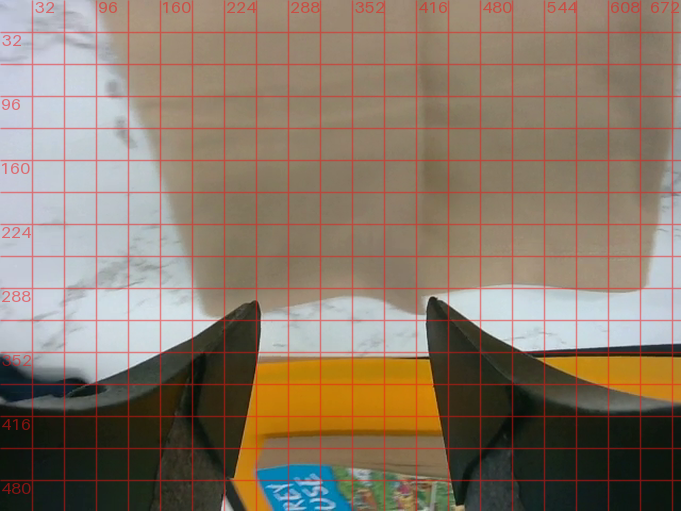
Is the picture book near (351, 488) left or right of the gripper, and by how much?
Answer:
right: 5 mm
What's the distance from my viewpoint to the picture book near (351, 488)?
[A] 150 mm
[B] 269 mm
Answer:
B
